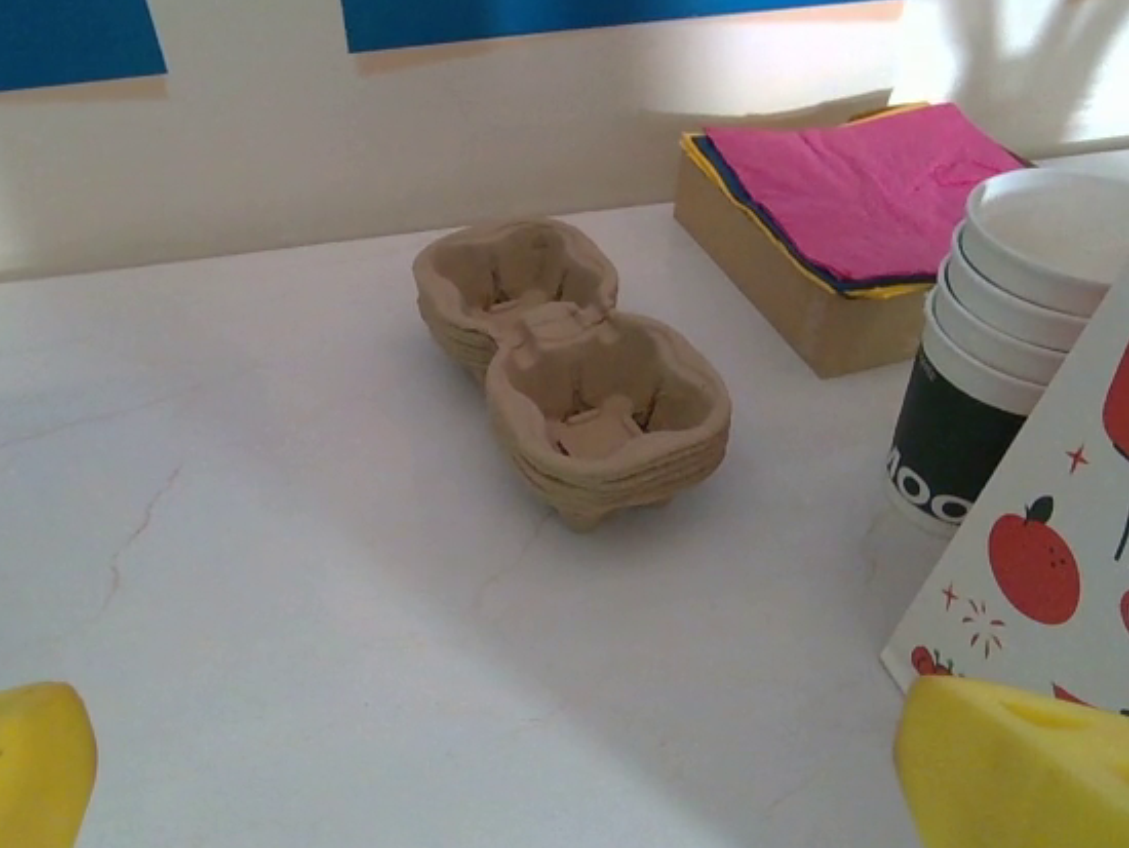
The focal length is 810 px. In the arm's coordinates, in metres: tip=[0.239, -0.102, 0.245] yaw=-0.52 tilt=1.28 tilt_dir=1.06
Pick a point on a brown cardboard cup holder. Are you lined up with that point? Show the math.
Brown cardboard cup holder: pixel (610, 413)
Where the gripper would land, going straight down: below the picture
Gap right in the picture ≈ 0.060 m
Gap up in the picture ≈ 0.272 m
Picture right, in the arm's axes = (cos(yaw), sin(yaw)) = (cos(-0.52), sin(-0.52)) = (0.868, -0.497)
Picture up, in the arm's axes = (-sin(yaw), cos(yaw)) = (0.497, 0.868)
Move = gap right * picture right + gap up * picture up = 0.060 * (0.868, -0.497) + 0.272 * (0.497, 0.868) = (0.187, 0.206) m
New position = tip + move = (0.239, -0.102) + (0.187, 0.206) = (0.426, 0.104) m
Distance to move = sqrt(0.187^2 + 0.206^2) = 0.278 m
Lined up (within 0.02 m)? 0.278 >= 0.02, so no
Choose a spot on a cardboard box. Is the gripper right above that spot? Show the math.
Cardboard box: pixel (842, 335)
Where the gripper would land, going straight down: below the picture
Gap right in the picture ≈ 0.200 m
Gap up in the picture ≈ 0.330 m
Picture right, in the arm's axes = (cos(yaw), sin(yaw)) = (cos(-0.52), sin(-0.52)) = (0.868, -0.497)
Picture up, in the arm's axes = (-sin(yaw), cos(yaw)) = (0.497, 0.868)
Move = gap right * picture right + gap up * picture up = 0.200 * (0.868, -0.497) + 0.330 * (0.497, 0.868) = (0.338, 0.187) m
New position = tip + move = (0.239, -0.102) + (0.338, 0.187) = (0.577, 0.085) m
Distance to move = sqrt(0.338^2 + 0.187^2) = 0.386 m
Lined up (within 0.02 m)? 0.386 >= 0.02, so no
